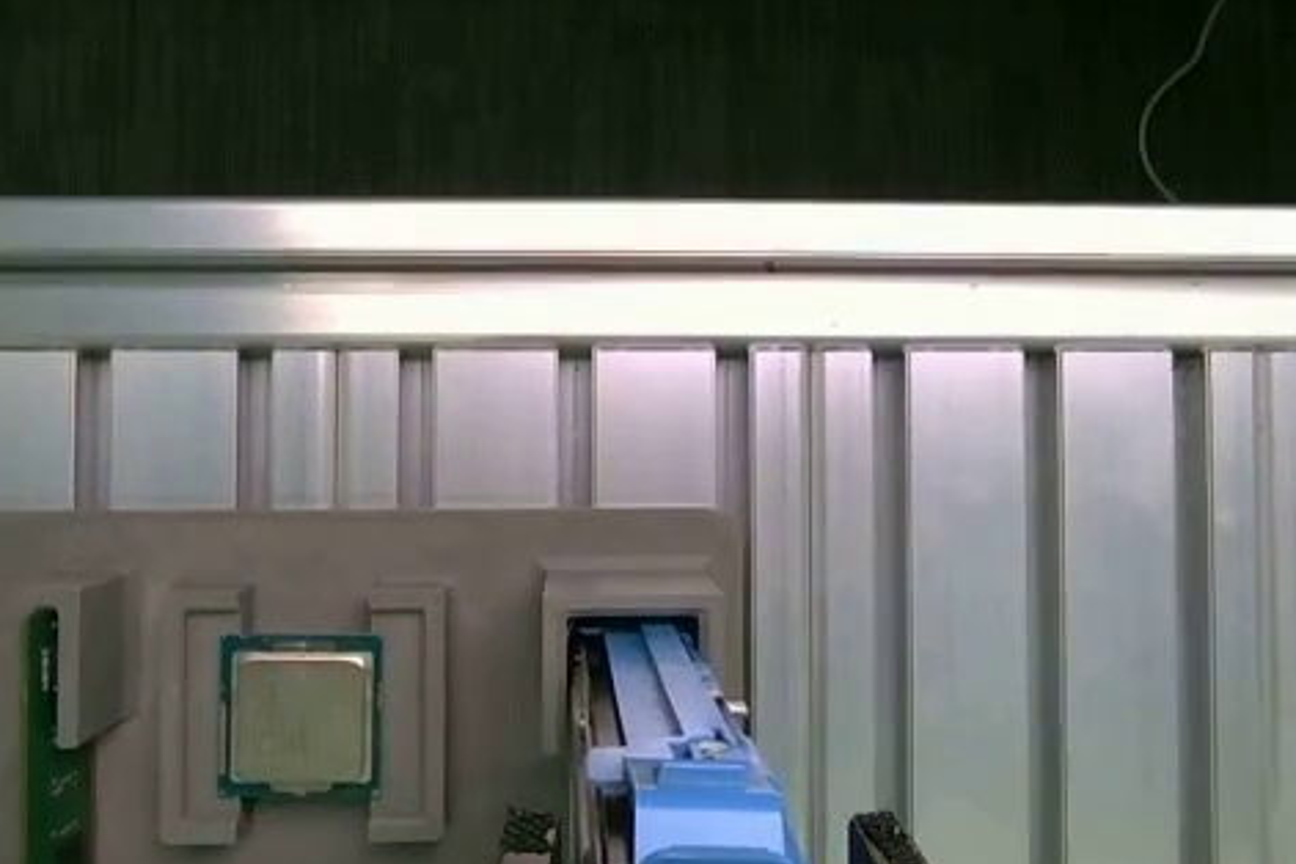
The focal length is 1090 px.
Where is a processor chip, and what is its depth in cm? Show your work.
Location: (295, 694)
Edge pixels: (301, 636), (301, 796)
Size in the image = 796 - 636 = 160 px
Actual size: about 3.6 cm
Depth = focal length * actual size / size in the image = 1090 * 3.6 / 160 = 24.5 cm
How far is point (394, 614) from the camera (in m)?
0.250
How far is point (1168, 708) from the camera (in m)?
0.275
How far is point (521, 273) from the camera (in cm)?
27.2
